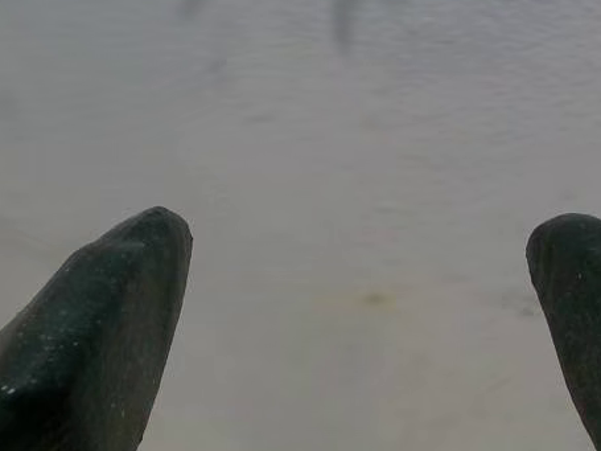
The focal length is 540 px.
<question>Camera-to-pixel (x=82, y=9) range? Give it in cm. No need to be exact. Reply in plain English.</question>
<answer>The estimated depth of pixel (x=82, y=9) from the camera is 24 cm.</answer>
<question>what is distance of pixel (x=353, y=230) to the camera
Give it in cm. No need to be exact. Reply in plain English.</question>
<answer>In this image, the depth of pixel (x=353, y=230) is roughly 26 cm.</answer>
<question>Distance from pixel (x=353, y=230) to pixel (x=82, y=9)? Give it in cm. No need to be exact. Reply in plain English.</question>
<answer>The distance of pixel (x=82, y=9) from pixel (x=353, y=230) is about 16 cm.</answer>
<question>How far is pixel (x=77, y=20) from me, looking through this camera? Give it in cm. No need to be exact. Reply in plain English.</question>
<answer>The camera sees pixel (x=77, y=20) at a depth of 24 cm.</answer>
<question>Report the depth value at pixel (x=427, y=122). Give it in cm. No need to be exact. Reply in plain English.</question>
<answer>In this image, the depth of pixel (x=427, y=122) is roughly 22 cm.</answer>
